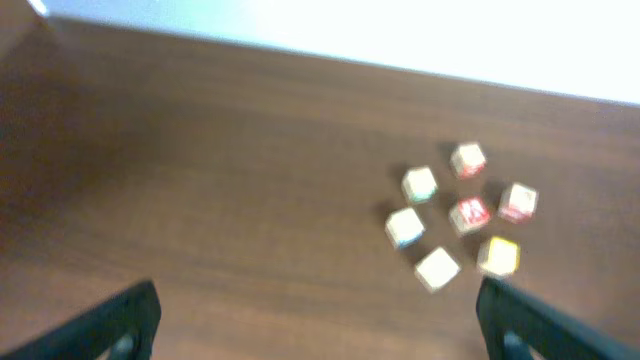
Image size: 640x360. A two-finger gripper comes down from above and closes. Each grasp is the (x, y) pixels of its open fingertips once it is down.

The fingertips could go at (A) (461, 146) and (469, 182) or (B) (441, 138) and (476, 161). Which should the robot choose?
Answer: A

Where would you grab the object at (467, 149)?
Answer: [[447, 150], [484, 176]]

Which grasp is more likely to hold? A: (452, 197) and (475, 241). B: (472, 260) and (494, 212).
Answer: A

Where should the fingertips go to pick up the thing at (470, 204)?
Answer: [[457, 243], [476, 195]]

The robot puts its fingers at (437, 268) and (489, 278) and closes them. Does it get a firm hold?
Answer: No

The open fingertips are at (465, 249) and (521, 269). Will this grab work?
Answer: Yes

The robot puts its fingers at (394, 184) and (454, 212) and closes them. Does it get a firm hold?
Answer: No

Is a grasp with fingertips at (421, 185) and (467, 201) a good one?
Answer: No

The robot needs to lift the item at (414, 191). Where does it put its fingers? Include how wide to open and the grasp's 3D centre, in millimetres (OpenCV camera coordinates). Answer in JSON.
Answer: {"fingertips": [[387, 175], [447, 199]], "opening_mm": 85, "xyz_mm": [129, 8, 434]}

